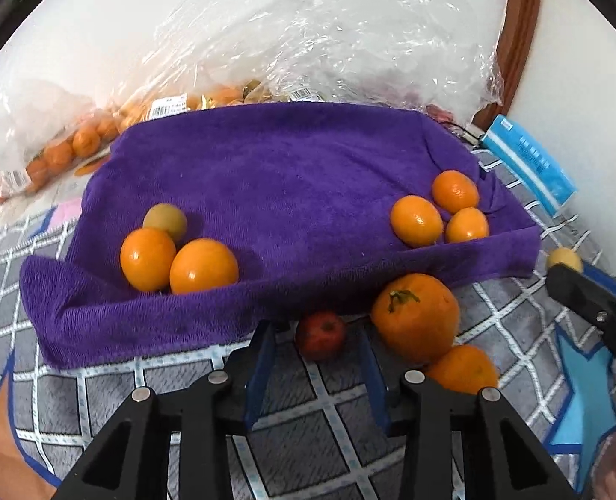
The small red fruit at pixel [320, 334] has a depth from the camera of 10.8 cm.
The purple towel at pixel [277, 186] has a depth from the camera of 19.3 cm.
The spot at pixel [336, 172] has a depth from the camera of 21.4 cm.
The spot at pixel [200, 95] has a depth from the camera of 24.0 cm.
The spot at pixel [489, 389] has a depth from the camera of 6.1 cm.
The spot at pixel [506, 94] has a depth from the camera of 39.7 cm.
